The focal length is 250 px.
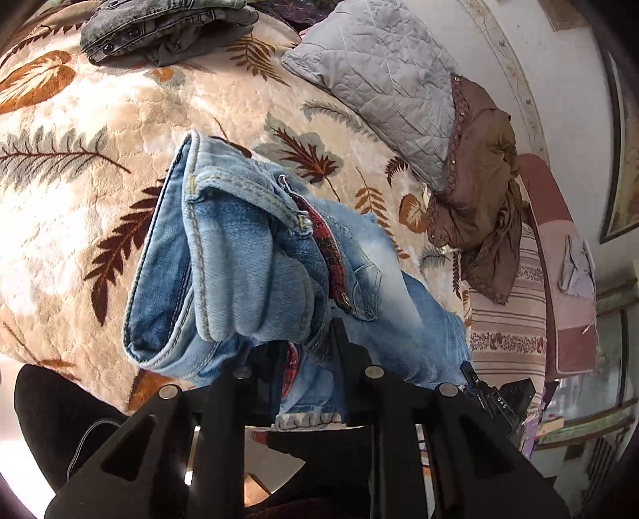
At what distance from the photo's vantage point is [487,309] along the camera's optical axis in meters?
0.613

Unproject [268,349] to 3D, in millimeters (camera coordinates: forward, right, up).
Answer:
(95, -15, -36)

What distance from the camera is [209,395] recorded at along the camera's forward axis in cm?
6.6

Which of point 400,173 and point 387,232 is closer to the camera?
point 387,232

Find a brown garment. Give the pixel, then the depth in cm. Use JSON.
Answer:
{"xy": [479, 191], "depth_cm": 47.2}

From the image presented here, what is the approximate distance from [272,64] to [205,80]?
6.75 inches

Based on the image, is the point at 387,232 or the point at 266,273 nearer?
the point at 266,273

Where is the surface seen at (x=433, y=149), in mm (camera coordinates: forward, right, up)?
(480, 296, 262)

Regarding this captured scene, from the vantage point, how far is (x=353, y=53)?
341 millimetres

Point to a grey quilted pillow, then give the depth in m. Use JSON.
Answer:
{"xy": [391, 88], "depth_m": 0.391}

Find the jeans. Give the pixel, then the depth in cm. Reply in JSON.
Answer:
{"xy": [248, 272], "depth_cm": 9.2}

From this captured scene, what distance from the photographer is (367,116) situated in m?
0.458

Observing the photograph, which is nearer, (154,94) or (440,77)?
(154,94)

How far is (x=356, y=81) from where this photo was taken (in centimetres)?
38.5

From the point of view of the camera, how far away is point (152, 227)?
158 millimetres

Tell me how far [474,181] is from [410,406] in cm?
60.8

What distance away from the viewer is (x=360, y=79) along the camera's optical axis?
1.242 ft

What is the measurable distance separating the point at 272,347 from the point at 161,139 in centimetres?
21.6

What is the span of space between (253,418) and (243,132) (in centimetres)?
28.8

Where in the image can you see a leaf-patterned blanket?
[80, 208]

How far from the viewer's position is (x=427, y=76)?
40.2cm
